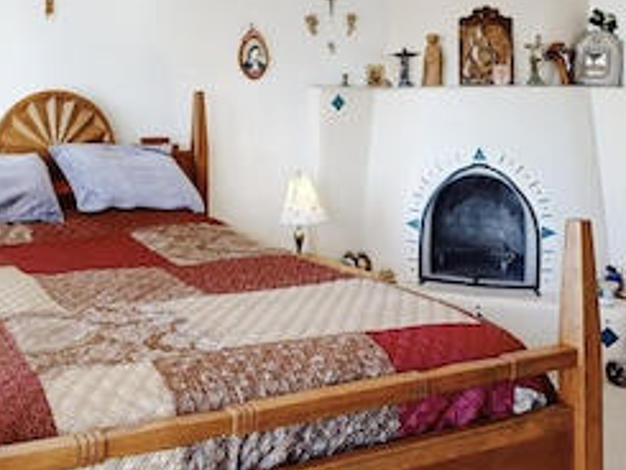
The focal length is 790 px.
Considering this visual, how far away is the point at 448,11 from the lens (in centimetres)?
468

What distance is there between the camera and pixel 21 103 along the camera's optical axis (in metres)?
3.69

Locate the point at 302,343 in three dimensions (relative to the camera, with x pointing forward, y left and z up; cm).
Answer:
(191, 3, -24)

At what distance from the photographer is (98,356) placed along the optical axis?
69.0 inches

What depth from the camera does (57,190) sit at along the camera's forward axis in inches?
141

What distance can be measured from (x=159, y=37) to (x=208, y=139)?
24.3 inches

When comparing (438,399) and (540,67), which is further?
(540,67)

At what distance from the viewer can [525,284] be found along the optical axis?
15.5ft

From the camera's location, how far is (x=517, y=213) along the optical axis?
185 inches

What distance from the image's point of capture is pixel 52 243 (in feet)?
9.88

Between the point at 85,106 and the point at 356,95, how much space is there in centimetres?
167

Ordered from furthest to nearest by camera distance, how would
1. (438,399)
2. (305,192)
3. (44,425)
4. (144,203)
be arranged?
1. (305,192)
2. (144,203)
3. (438,399)
4. (44,425)

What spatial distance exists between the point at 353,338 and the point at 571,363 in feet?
1.86

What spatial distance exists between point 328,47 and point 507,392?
9.85ft

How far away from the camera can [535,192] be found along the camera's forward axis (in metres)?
4.58

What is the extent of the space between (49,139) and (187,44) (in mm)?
928

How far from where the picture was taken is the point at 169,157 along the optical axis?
151 inches

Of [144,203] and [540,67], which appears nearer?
[144,203]

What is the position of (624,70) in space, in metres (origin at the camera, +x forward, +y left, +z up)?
(4.63, -1.74, 0.96)

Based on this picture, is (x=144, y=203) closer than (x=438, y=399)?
No

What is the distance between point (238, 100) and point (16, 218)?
1.58 metres

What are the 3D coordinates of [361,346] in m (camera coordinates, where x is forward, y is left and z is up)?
(1.95, -0.10, -0.25)

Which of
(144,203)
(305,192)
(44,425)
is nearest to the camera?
(44,425)
